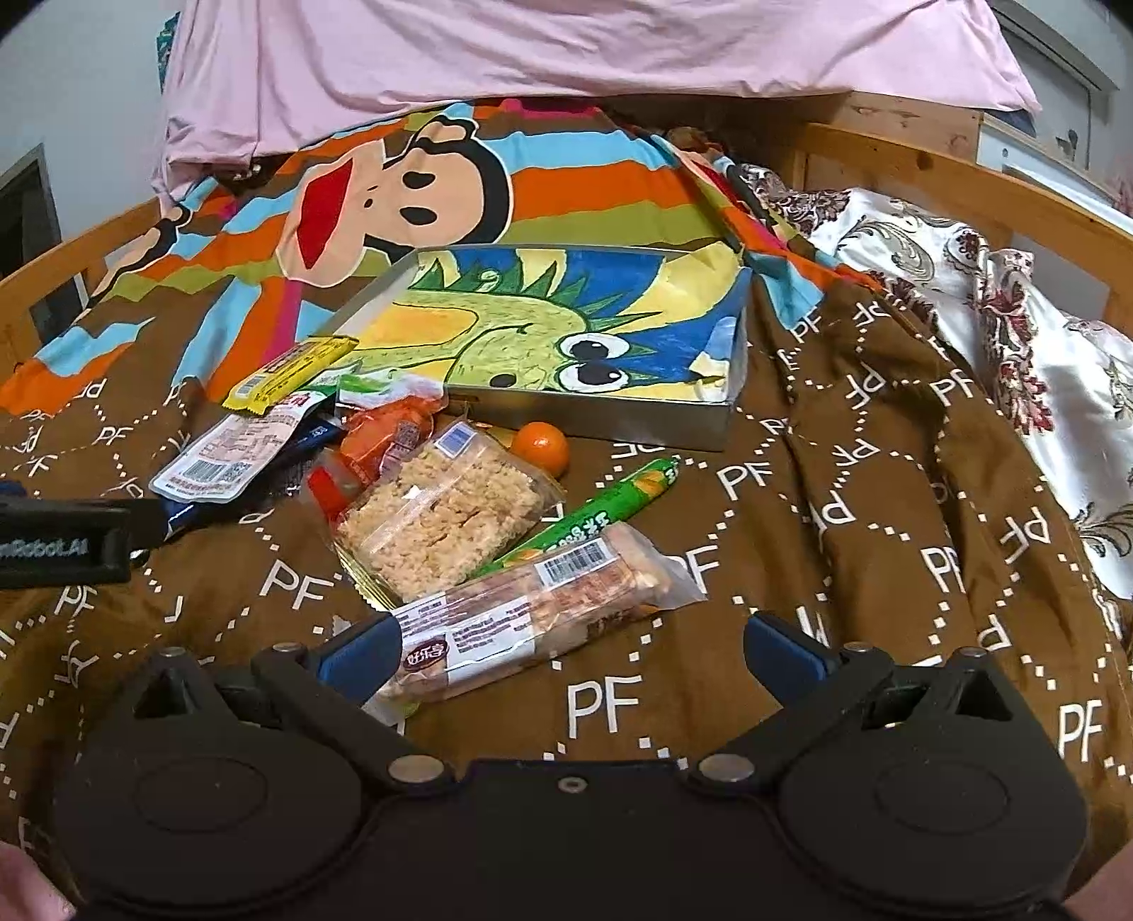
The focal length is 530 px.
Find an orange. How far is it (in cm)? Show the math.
Pixel: (537, 443)
Endpoints: (518, 431), (569, 460)
Apparent span = sqrt((569 - 518)^2 + (460 - 431)^2) = 59 px
Actual span: about 3.3 cm
Depth = focal length * actual span / apparent span = 530 * 3.3 / 59 = 29.6 cm
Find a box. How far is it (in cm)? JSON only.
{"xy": [584, 340], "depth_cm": 42.3}
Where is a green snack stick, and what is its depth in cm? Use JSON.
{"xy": [631, 494], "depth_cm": 27.5}
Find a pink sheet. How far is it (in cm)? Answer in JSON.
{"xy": [352, 78], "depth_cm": 64.1}
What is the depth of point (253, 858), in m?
0.04
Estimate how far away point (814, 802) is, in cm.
4.7
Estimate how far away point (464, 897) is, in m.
0.04
